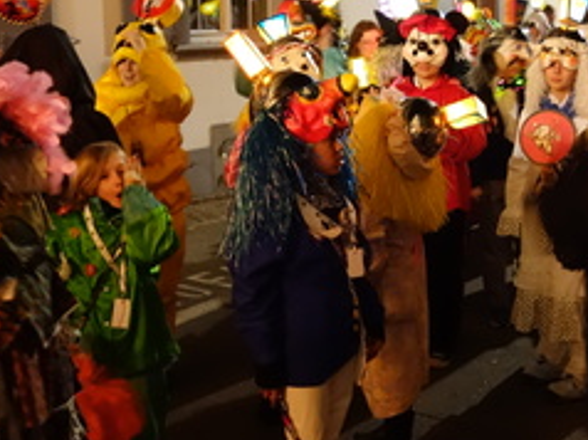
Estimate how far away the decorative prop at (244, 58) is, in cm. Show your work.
Endpoints: (230, 33), (262, 75)
True size ≈ 15.9 cm
Size in pixels = √((262 - 230)² + (75 - 33)²) = 53 px
Focal length ≈ 1030 px
Distance from the camera = focal length · true size / size in pixels = 1030 · 15.9 / 53 = 309.0 cm
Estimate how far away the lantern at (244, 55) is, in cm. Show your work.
Endpoints: (230, 33), (262, 75)
True size ≈ 16.0 cm
Size in pixels = √((262 - 230)² + (75 - 33)²) = 53 px
Distance from the camera = focal length · true size / size in pixels = 1030 · 16.0 / 53 = 310.9 cm
